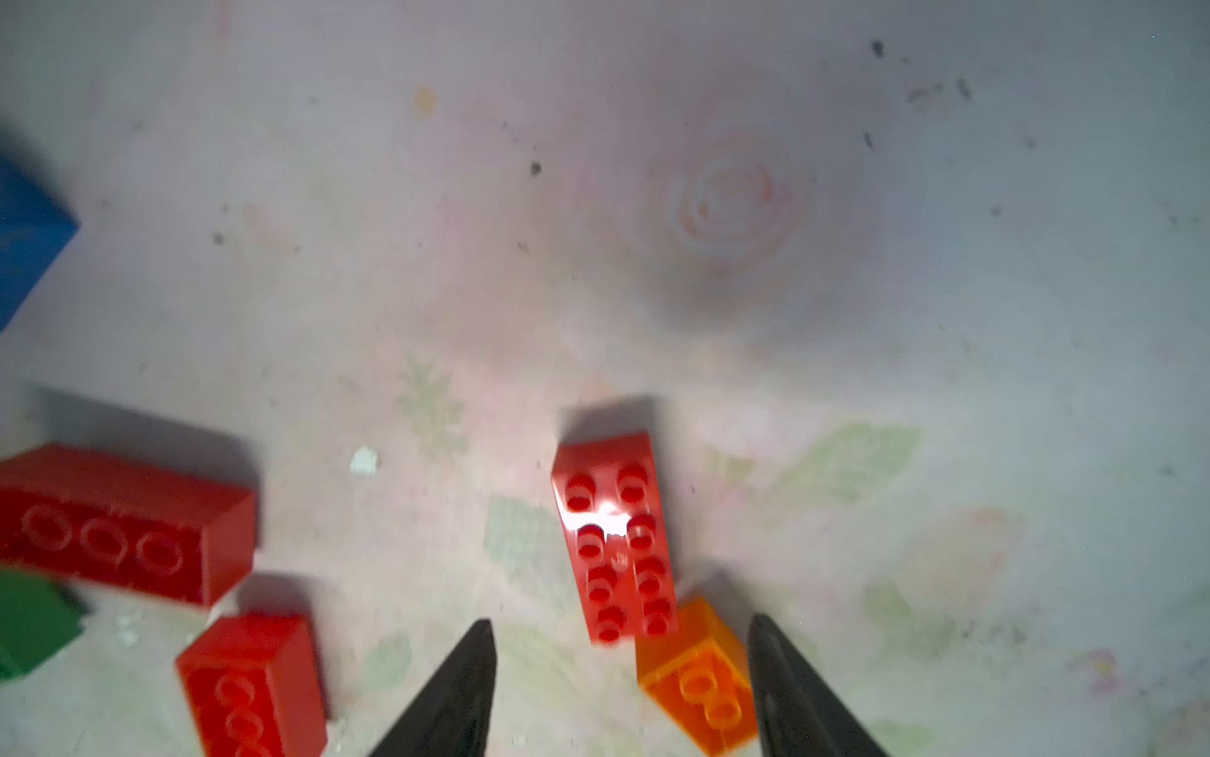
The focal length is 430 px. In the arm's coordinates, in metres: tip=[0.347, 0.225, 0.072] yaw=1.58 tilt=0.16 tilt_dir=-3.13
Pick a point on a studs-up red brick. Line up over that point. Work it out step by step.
Studs-up red brick: pixel (602, 477)
Where the gripper would land: (613, 532)
Gap right in the image ≈ -0.003 m
Gap up in the image ≈ 0.017 m
Image right, in the arm's axes = (cos(yaw), sin(yaw)) = (cos(1.58), sin(1.58)) = (-0.009, 1.000)
Image up, in the arm's axes = (-sin(yaw), cos(yaw)) = (-1.000, -0.009)
Move = gap right × image right + gap up × image up = -0.003 × (-0.009, 1.000) + 0.017 × (-1.000, -0.009) = (-0.017, -0.003) m
New position = tip + move = (0.347, 0.225) + (-0.017, -0.003) = (0.330, 0.222) m
Length of the move = √((-0.017)² + (-0.003)²) = 0.017 m
Lined up before the move (within 0.02 m)? 0.017 < 0.02, so yes
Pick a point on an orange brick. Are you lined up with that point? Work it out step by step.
Orange brick: pixel (691, 663)
Where the gripper would land: (613, 532)
Gap right in the image ≈ 0.029 m
Gap up in the image ≈ -0.053 m
Image right, in the arm's axes = (cos(yaw), sin(yaw)) = (cos(1.58), sin(1.58)) = (-0.009, 1.000)
Image up, in the arm's axes = (-sin(yaw), cos(yaw)) = (-1.000, -0.009)
Move = gap right × image right + gap up × image up = 0.029 × (-0.009, 1.000) + (-0.053) × (-1.000, -0.009) = (0.053, 0.029) m
New position = tip + move = (0.347, 0.225) + (0.053, 0.029) = (0.400, 0.254) m
Length of the move = √(0.053² + 0.029²) = 0.060 m
Lined up (within 0.02 m)? 0.060 ≥ 0.02, so no
